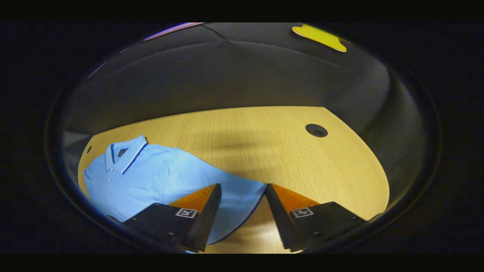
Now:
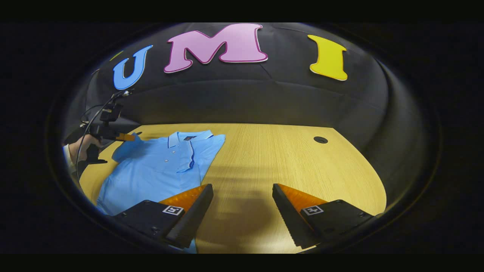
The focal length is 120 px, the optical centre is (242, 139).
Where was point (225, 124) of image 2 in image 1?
[168, 115]
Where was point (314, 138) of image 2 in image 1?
[307, 128]
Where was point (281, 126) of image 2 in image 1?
[252, 107]
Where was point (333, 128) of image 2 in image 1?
[324, 107]
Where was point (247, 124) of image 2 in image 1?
[198, 111]
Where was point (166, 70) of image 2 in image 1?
out of view
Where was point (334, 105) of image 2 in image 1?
[328, 76]
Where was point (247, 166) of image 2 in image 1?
hidden
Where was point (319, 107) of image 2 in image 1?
[308, 78]
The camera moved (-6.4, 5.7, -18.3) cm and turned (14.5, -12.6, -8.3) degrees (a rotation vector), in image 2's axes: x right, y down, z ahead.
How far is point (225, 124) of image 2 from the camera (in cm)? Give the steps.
Same point in image 1: (168, 115)
Lens distortion: too large to triangulate
Depth by eye ≈ 54.5 cm
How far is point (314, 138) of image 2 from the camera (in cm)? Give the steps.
Same point in image 1: (307, 128)
Lens distortion: too large to triangulate
Depth by eye ≈ 42.2 cm
